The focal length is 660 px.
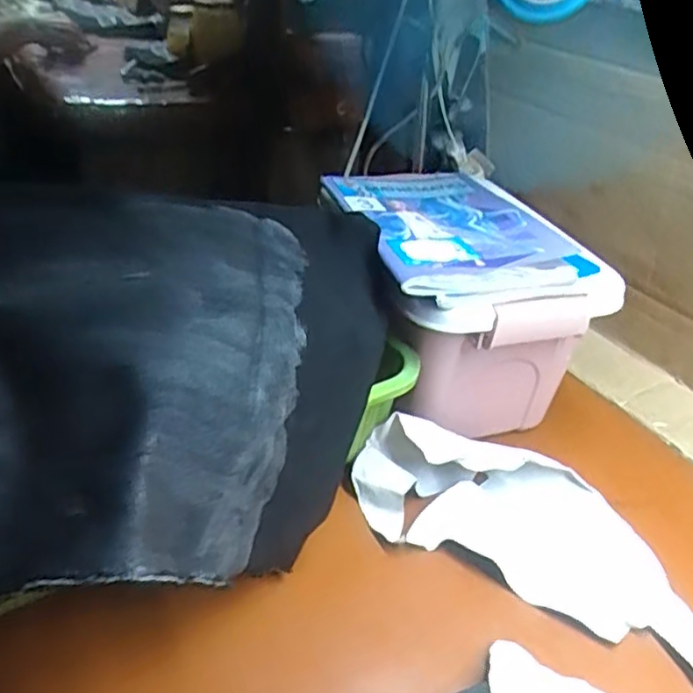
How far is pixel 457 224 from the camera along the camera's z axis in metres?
0.546

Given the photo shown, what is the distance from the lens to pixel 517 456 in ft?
1.779

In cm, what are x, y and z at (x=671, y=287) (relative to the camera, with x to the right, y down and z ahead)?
(31.5, -5.7, 63.9)

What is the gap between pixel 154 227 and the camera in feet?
1.455

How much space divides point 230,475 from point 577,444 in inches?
14.89

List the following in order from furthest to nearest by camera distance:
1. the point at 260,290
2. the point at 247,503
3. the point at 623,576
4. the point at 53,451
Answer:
1. the point at 623,576
2. the point at 260,290
3. the point at 247,503
4. the point at 53,451

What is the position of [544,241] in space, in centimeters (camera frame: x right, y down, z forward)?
(15.1, -8.0, 50.3)

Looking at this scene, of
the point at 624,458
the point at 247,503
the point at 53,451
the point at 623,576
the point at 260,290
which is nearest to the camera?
the point at 53,451

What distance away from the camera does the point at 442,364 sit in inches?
20.56

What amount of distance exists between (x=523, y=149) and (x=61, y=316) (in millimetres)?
537

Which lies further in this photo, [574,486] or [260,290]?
[574,486]

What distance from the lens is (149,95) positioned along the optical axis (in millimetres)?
1056

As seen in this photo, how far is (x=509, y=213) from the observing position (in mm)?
555

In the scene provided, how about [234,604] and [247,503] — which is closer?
[247,503]

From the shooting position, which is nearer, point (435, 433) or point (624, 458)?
point (435, 433)

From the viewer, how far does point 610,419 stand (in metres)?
0.657

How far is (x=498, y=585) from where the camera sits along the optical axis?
0.476 m

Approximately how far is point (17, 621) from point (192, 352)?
0.700ft

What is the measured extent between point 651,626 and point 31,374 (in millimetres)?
431

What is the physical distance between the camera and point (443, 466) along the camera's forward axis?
540mm

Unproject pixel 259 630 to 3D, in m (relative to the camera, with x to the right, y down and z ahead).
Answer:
(-0.058, 0.188, 0.437)

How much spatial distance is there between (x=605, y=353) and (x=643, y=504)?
20.4cm

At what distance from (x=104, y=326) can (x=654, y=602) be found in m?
0.415
